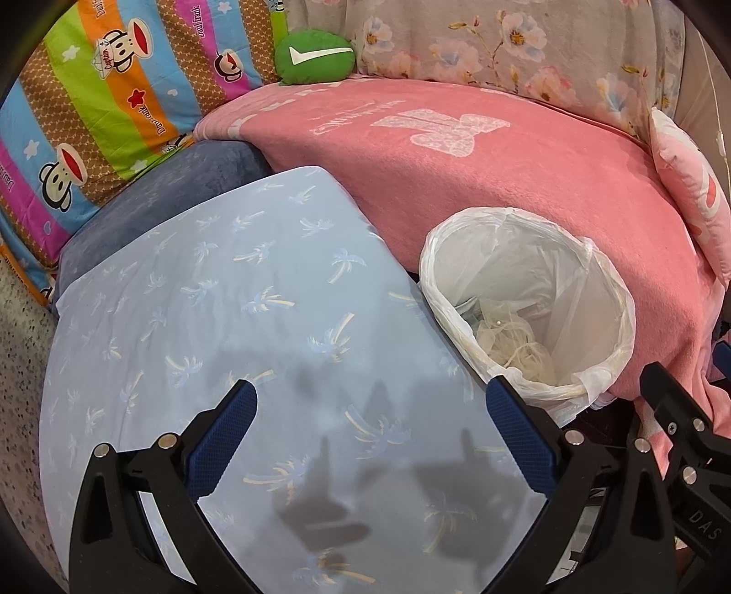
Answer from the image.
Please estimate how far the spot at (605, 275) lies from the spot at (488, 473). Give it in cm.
Approximately 27.1 cm
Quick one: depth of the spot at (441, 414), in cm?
Approximately 20.3 cm
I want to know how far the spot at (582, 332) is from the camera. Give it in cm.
Approximately 30.2 cm
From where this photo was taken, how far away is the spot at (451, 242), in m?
Approximately 0.322 m
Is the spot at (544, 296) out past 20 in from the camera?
No
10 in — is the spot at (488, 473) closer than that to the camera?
Yes
